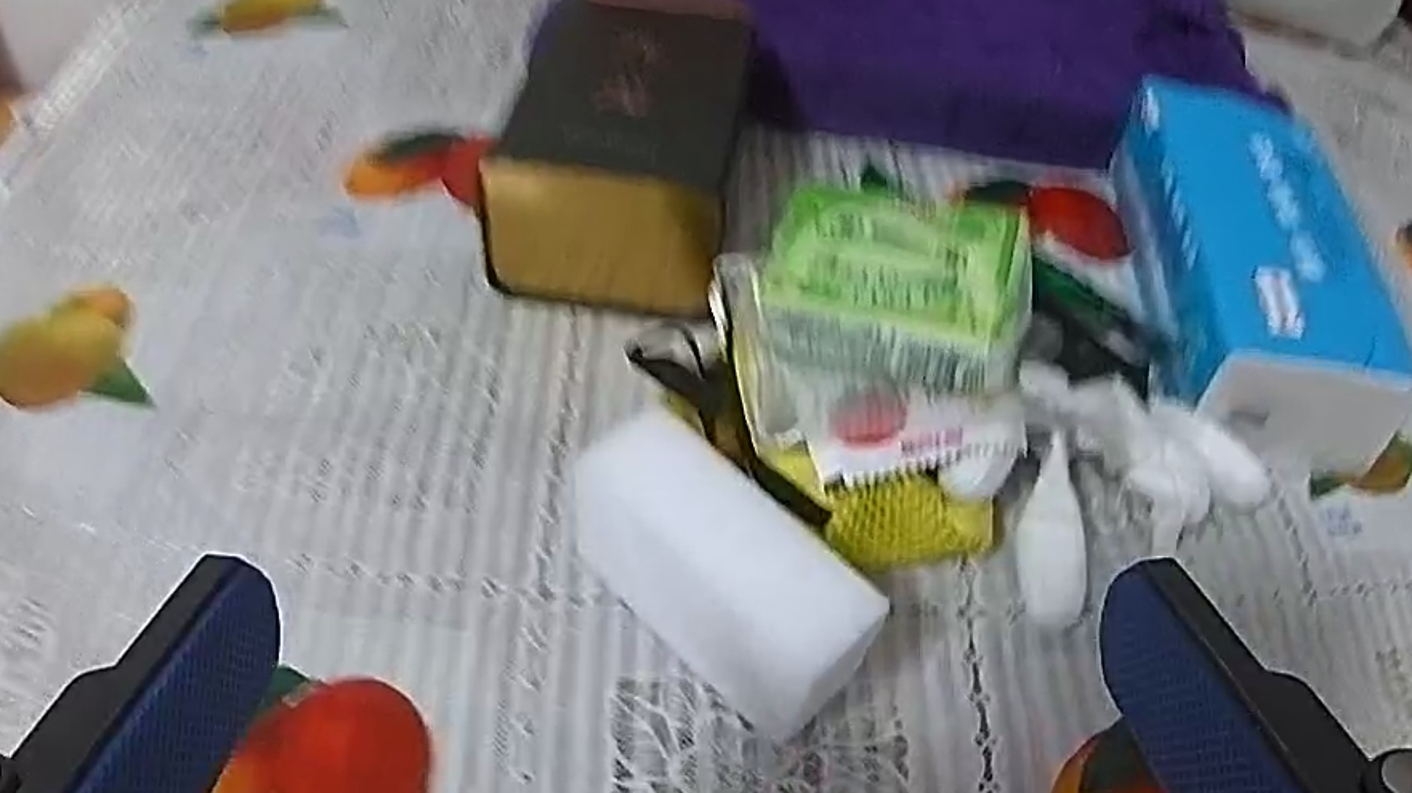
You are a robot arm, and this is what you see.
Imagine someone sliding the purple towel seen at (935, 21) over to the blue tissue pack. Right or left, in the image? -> Right
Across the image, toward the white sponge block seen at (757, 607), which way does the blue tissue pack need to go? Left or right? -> Left
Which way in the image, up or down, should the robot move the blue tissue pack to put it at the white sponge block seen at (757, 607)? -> Down
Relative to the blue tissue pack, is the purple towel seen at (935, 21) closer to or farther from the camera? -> Farther
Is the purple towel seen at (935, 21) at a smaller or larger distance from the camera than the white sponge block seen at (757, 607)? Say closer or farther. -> Farther
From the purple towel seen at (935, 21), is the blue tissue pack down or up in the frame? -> Down
